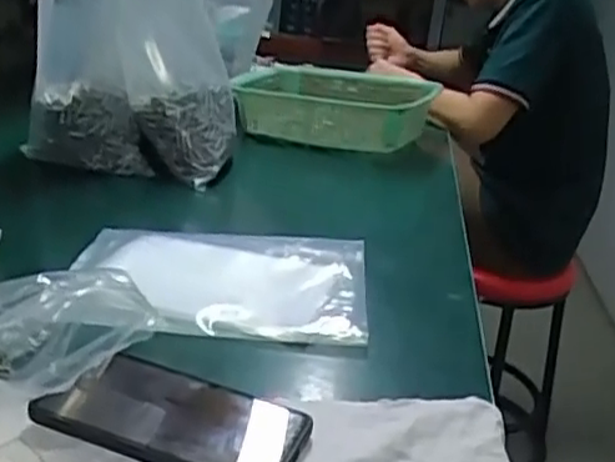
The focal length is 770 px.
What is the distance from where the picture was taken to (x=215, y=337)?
59.6 centimetres

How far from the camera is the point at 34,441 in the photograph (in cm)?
46.9

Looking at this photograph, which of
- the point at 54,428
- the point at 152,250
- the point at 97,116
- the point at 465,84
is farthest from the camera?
the point at 465,84

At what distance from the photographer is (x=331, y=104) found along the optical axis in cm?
110.7

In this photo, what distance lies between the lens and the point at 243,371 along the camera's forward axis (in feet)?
1.88

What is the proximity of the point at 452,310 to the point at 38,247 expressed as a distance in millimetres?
531

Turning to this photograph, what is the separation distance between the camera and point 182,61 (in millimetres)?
951

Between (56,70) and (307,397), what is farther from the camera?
(56,70)

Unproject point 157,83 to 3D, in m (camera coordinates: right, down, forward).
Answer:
(-0.169, -0.167, 0.877)

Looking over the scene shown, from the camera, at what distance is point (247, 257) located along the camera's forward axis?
715 millimetres

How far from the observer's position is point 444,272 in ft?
2.32

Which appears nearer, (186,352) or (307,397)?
(307,397)

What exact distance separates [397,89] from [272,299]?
0.56 metres

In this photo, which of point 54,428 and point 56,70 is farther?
point 56,70

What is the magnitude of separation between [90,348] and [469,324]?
1.123 feet

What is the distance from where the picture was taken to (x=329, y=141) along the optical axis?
1.09 m

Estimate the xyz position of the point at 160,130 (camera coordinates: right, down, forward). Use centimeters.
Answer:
(-17.3, -11.8, 91.3)

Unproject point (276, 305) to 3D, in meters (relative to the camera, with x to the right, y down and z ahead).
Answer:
(-0.026, 0.062, 0.646)

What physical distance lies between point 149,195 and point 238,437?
50.0 centimetres

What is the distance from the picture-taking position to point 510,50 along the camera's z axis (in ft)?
3.41

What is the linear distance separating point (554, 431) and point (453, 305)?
121.0 centimetres

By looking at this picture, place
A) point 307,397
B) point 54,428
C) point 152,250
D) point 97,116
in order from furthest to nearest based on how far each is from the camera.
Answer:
point 97,116 > point 152,250 > point 307,397 > point 54,428

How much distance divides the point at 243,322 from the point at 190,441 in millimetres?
171
